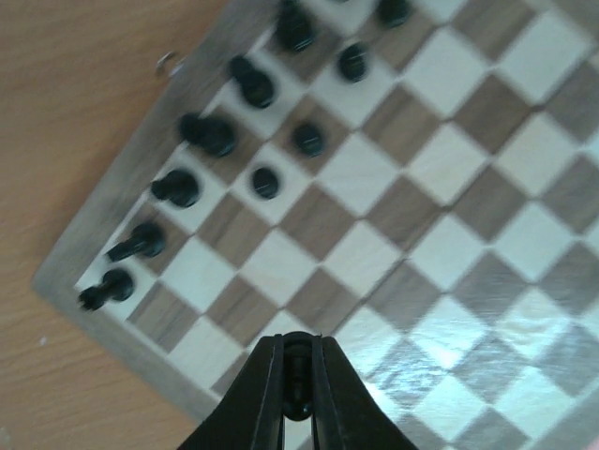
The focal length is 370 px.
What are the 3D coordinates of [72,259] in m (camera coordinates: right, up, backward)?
(-0.121, -0.018, -0.192)

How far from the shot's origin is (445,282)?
0.182m

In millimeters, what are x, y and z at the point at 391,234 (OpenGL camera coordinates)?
(45, -5, -180)

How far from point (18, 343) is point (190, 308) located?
5.14 inches

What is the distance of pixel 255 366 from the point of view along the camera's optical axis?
7.4 cm

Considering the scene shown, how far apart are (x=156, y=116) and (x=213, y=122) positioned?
0.030m

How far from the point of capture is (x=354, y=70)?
16.7 cm

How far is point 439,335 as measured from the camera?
0.610ft

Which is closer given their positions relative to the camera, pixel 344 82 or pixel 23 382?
pixel 344 82

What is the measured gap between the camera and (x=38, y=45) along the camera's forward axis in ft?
0.663

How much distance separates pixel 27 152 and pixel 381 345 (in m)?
0.228

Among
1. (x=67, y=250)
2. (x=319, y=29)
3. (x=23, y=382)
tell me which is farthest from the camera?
(x=23, y=382)

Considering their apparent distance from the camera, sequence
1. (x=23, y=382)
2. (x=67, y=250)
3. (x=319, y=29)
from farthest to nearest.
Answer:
(x=23, y=382)
(x=67, y=250)
(x=319, y=29)

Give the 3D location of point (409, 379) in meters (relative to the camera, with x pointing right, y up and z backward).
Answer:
(0.057, -0.080, -0.190)

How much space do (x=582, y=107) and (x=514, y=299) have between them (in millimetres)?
95

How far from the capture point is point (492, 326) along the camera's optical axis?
0.184 metres

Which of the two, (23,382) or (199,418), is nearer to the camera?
(199,418)

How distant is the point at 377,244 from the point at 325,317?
0.150 ft

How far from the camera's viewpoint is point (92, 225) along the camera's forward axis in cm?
18.9

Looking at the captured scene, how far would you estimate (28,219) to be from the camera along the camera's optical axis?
0.217 meters

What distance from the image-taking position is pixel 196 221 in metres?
0.186

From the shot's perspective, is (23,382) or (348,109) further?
(23,382)

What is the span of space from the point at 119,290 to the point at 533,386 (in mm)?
218
